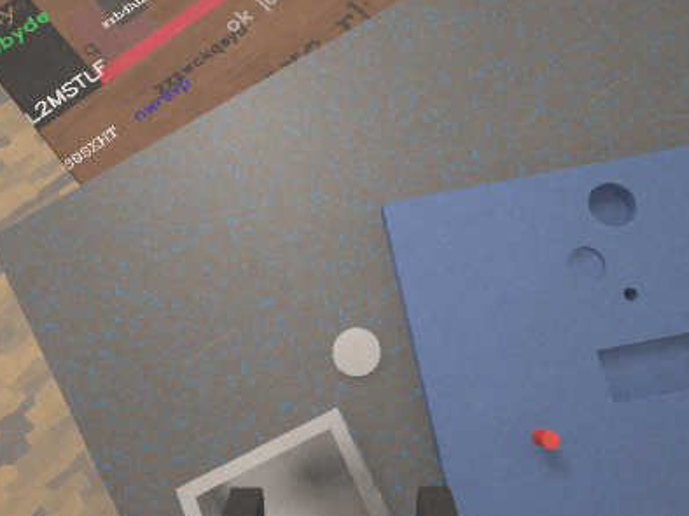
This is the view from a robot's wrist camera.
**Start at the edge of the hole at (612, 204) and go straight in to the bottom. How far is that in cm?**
about 1 cm

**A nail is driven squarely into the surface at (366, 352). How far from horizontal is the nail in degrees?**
about 90 degrees

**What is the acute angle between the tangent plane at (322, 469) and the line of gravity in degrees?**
about 90 degrees

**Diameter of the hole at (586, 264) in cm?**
about 2 cm

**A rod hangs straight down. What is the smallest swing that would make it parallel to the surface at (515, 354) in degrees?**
about 90 degrees

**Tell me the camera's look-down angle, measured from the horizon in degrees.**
about 73 degrees

